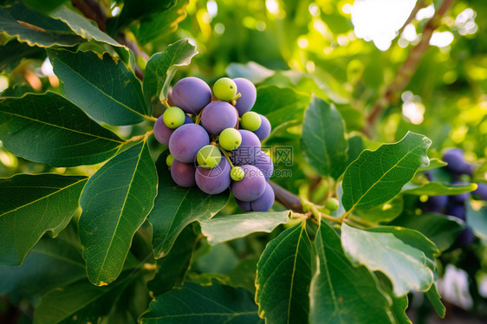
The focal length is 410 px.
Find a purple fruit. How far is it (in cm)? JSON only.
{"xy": [187, 142], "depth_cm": 19.8}
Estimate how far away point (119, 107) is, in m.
0.219
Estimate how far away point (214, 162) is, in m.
0.199
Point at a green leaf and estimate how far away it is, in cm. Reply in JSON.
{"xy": [115, 210], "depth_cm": 20.2}
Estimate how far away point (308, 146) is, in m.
0.284
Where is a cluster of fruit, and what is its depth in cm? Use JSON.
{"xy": [218, 139], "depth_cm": 21.2}
